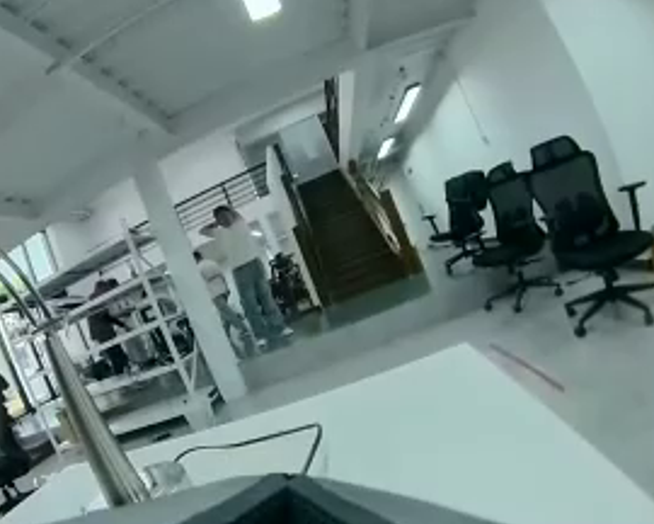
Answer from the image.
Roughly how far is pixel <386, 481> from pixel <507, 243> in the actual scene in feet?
approx 10.5 feet
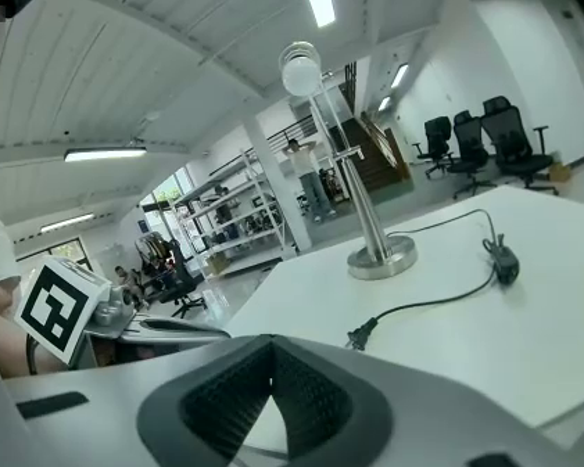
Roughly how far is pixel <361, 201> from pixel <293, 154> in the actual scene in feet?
approx 13.2 feet
